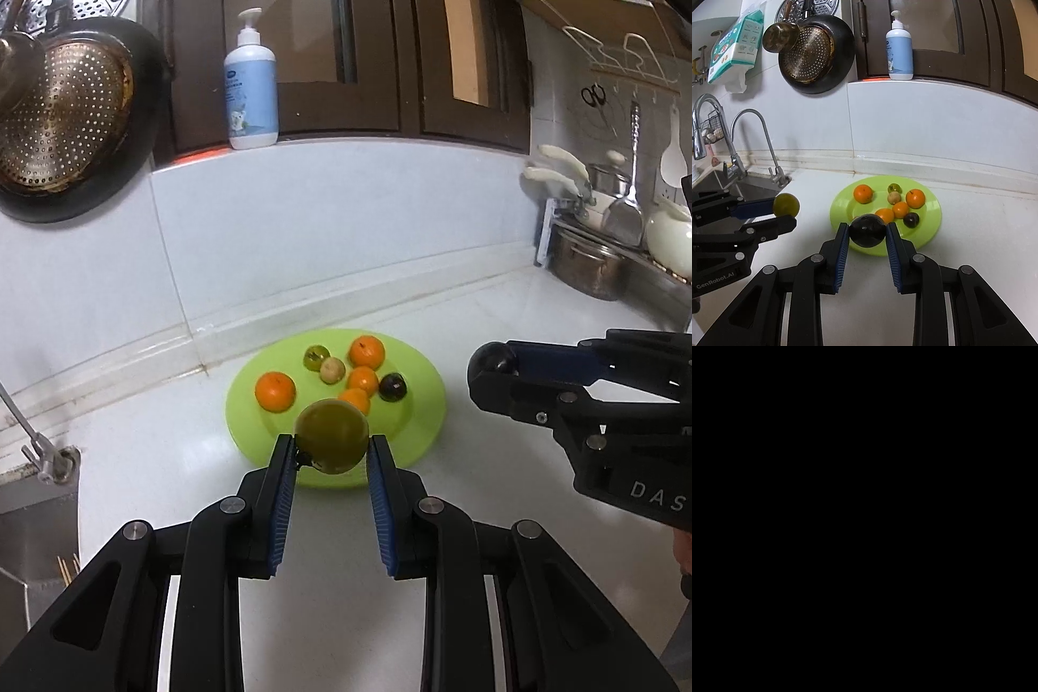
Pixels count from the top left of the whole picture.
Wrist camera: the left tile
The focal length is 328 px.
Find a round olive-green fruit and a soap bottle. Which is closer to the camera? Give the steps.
Round olive-green fruit: at (332, 436), depth: about 11.2 cm
Soap bottle: at (252, 89), depth: about 25.5 cm
Depths: 11.2 < 25.5
Answer: round olive-green fruit
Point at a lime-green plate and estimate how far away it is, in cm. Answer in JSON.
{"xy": [421, 425], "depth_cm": 28.7}
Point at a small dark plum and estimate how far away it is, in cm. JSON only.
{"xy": [392, 387], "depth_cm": 31.4}
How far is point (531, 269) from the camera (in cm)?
61.3
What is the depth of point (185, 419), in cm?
32.7
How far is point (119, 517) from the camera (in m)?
0.229
